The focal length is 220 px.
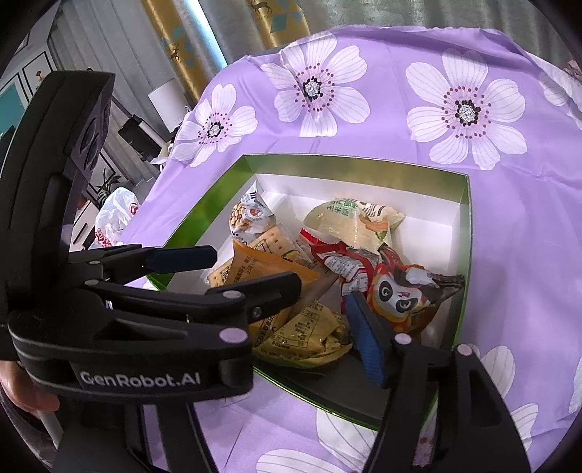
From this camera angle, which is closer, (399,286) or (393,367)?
(393,367)

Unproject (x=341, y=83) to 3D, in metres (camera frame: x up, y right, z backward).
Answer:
(0.283, 0.091, -0.334)

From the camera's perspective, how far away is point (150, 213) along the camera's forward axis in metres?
0.408

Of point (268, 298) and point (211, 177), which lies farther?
point (211, 177)

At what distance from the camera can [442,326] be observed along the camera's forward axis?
0.129m

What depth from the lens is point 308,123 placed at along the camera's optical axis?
41.7 centimetres

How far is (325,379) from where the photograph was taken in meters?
0.147

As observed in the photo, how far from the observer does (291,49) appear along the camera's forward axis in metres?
0.326

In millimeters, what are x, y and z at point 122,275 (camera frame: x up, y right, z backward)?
(-22, -100, -102)

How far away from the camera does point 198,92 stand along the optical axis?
2.901 feet

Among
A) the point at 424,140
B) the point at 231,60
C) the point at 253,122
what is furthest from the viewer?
the point at 231,60

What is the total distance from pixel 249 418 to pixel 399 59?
0.522m

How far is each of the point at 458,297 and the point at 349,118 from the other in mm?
377

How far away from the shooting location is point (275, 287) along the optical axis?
0.099 m

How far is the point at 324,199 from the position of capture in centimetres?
27.0

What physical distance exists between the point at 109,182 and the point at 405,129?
2.447m

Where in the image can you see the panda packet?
[400,291]
